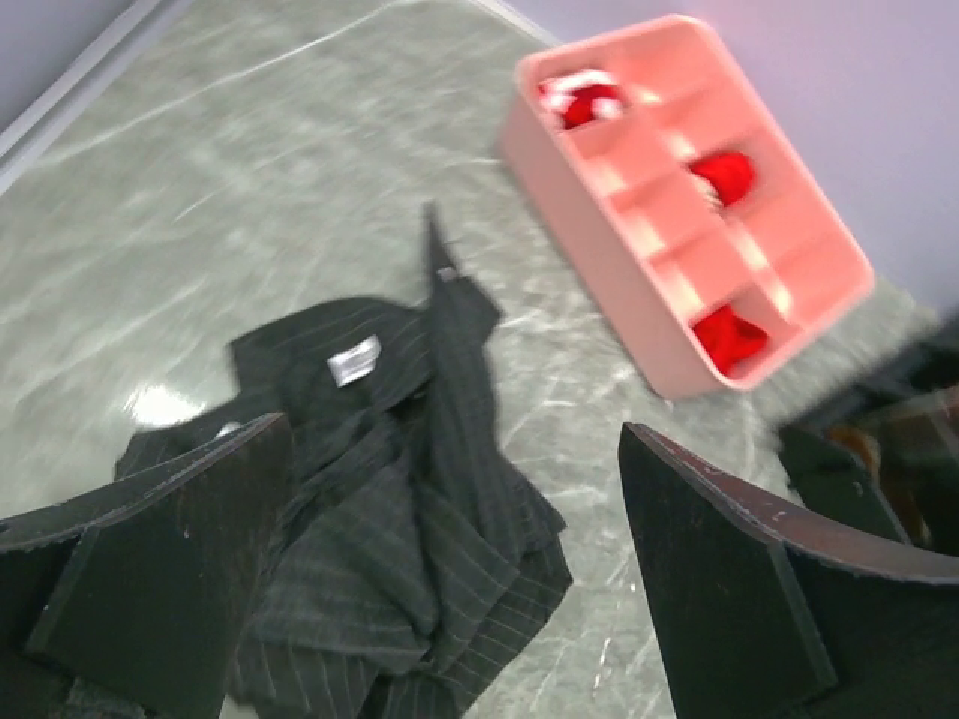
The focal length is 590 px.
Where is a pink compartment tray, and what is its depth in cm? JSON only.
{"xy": [787, 262], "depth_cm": 58.3}
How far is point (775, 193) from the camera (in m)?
0.562
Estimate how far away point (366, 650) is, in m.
0.277
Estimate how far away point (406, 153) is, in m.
0.491
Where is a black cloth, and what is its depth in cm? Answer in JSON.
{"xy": [417, 575], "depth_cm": 29.4}
